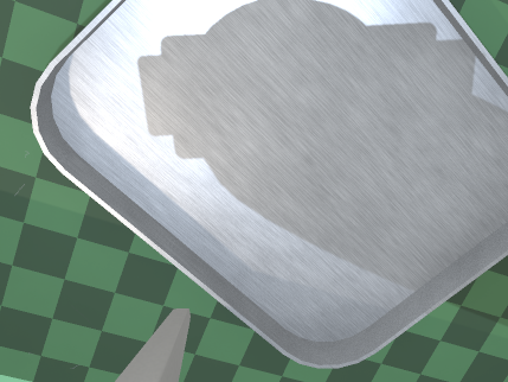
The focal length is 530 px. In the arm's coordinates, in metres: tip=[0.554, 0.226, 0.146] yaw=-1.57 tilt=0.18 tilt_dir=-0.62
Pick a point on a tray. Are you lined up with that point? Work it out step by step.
Tray: pixel (301, 119)
Going straight down, the gripper lands at: (307, 115)
Offset right in the picture ≈ -0.003 m
Offset up in the picture ≈ -0.002 m
Picture right, in the arm's axes = (cos(yaw), sin(yaw)) = (cos(-1.57), sin(-1.57)) = (0.001, -1.000)
Picture up, in the arm's axes = (-sin(yaw), cos(yaw)) = (1.000, 0.001)
Move = offset right × picture right + offset up × picture up = -0.003 × (0.001, -1.000) + (-0.002) × (1.000, 0.001) = (-0.002, 0.003) m
Target = tip + move = (0.554, 0.226) + (-0.002, 0.003) = (0.552, 0.229) m
Distance to move = √((-0.002)² + 0.003²) = 0.004 m
Lined up (within 0.02 m)? 0.004 < 0.02, so yes
